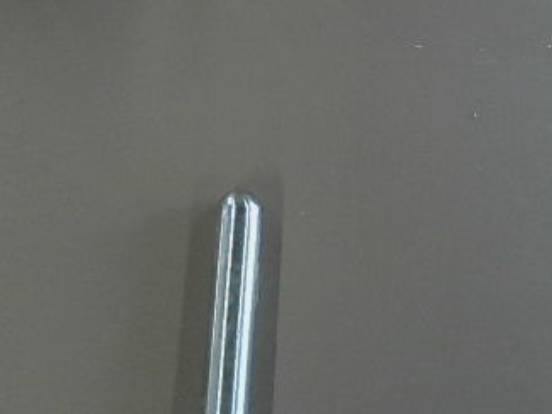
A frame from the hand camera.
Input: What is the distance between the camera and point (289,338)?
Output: Looks like 42 centimeters.
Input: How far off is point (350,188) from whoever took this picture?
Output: Its depth is about 42 centimeters.
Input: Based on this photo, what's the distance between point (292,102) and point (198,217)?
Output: Best guess: 8 centimeters.
